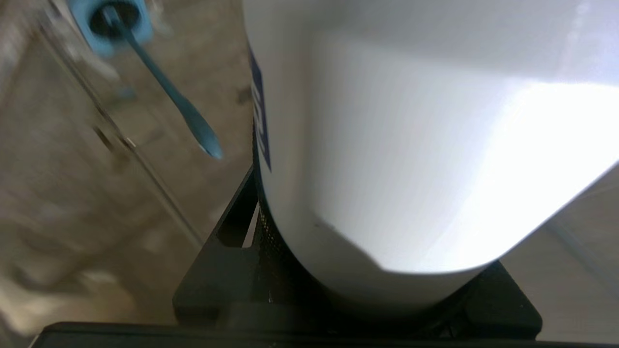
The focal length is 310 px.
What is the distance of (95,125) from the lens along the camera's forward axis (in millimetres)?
380

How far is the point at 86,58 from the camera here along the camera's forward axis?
38.5cm

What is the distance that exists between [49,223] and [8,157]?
156 mm

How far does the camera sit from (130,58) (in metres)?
0.402

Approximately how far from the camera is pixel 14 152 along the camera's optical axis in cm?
43.4

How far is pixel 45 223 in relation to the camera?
53.2 centimetres

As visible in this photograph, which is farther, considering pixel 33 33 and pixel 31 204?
pixel 31 204

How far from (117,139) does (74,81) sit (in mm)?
97

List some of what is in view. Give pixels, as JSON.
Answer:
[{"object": "toilet brush", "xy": [184, 108]}]

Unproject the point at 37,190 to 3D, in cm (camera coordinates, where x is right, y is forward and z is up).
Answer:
(-43.8, 49.2, -2.4)

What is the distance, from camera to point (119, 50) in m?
0.393

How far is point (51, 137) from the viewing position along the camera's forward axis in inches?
18.08

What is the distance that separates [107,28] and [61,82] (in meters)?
0.112

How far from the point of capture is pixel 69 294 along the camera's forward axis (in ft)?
2.112

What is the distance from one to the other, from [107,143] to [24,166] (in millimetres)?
193

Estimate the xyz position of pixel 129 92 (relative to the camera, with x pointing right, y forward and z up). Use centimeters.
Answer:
(-23.3, 39.7, 10.7)
